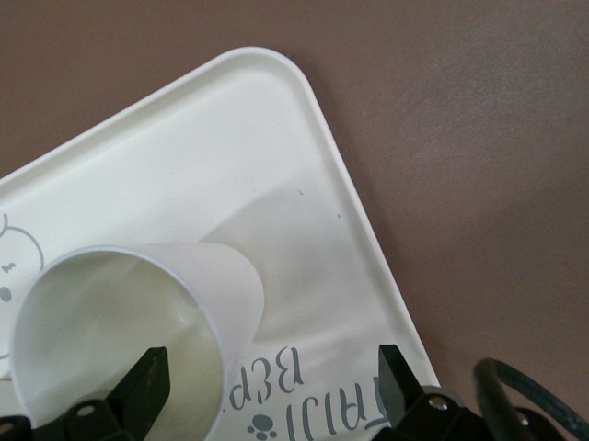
Tell me how much farther the gripper must advance to line up with the cream bear-printed tray at pixel (231, 138). Give it in millimetres. No need to be exact.
Answer:
33
Work out how far left or right the cream bear-printed tray at pixel (231, 138) is from the claw. Give it in millimetres. No need to be exact. Count right as positive.
Answer:
-23
Find the gripper-frame vertical offset from the pointing axis to the cream bear-printed tray at pixel (231, 138). Give it in millimetres. No need to be exact. Positive means up.
Answer:
+100
